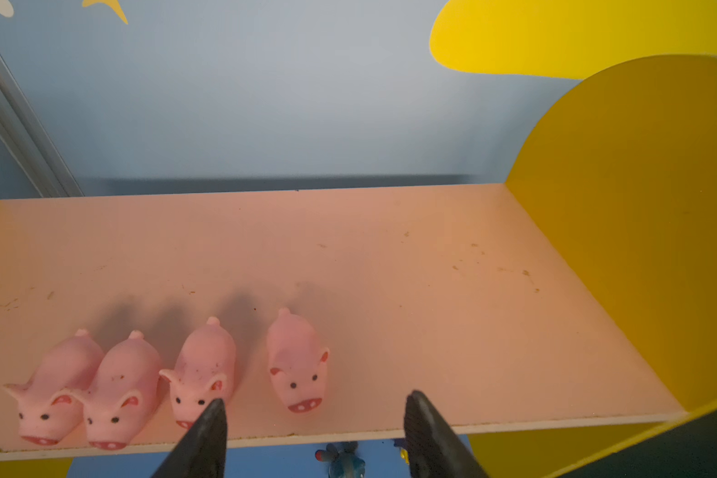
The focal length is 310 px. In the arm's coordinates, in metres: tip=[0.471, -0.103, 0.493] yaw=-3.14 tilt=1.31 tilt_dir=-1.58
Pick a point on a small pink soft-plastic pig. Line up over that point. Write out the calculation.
Small pink soft-plastic pig: pixel (50, 412)
Going straight down, the gripper lands at: (307, 469)
Error right in the picture ≈ -0.124 m
Error up in the picture ≈ 0.016 m
Picture right, in the arm's axes = (cos(yaw), sin(yaw)) = (cos(-3.14), sin(-3.14)) = (-1.000, -0.002)
Picture up, in the arm's axes = (-sin(yaw), cos(yaw)) = (0.002, -1.000)
Move = error right × picture right + error up × picture up = -0.124 × (-1.000, -0.002) + 0.016 × (0.002, -1.000) = (0.124, -0.016) m
Goal = tip + move = (0.471, -0.103) + (0.124, -0.016) = (0.595, -0.119) m
Distance to move = √(0.124² + (-0.016)²) = 0.125 m
Lined up before moving (within 0.02 m)? 0.125 ≥ 0.02, so no
